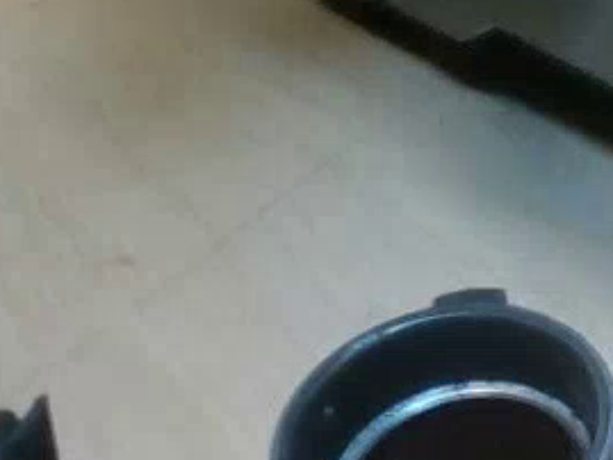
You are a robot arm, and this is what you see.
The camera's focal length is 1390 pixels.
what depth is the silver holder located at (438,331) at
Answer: The camera is 9.7 inches from the silver holder located at (438,331).
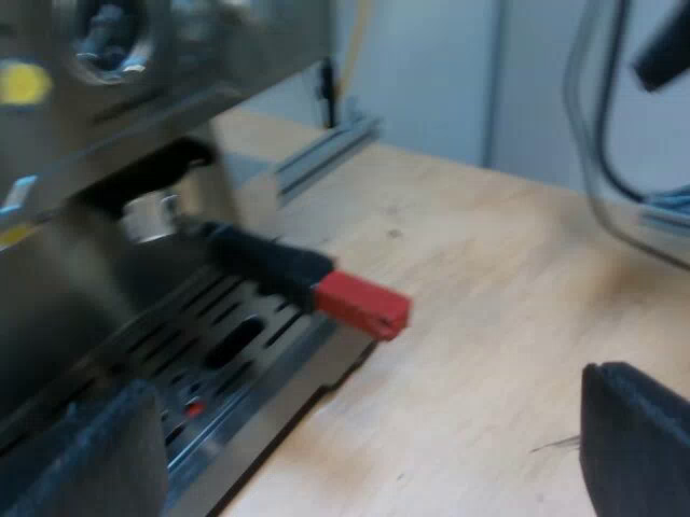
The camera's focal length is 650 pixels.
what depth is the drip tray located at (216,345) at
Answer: The camera is 17.3 inches from the drip tray located at (216,345).
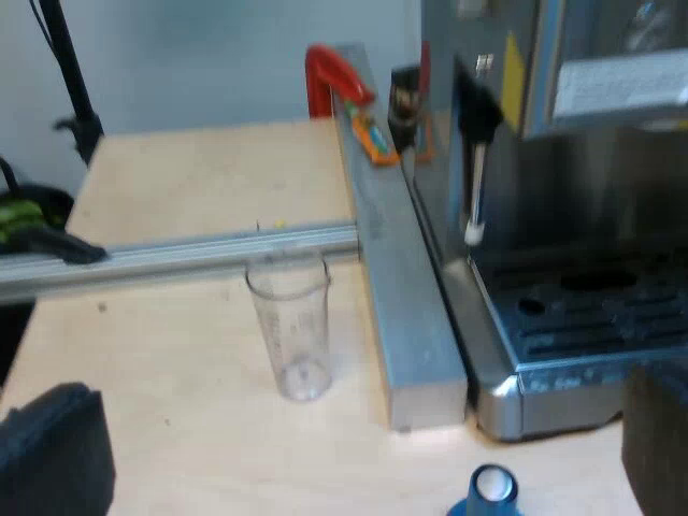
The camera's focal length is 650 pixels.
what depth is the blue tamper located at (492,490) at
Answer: The camera is 13.4 inches from the blue tamper located at (492,490).
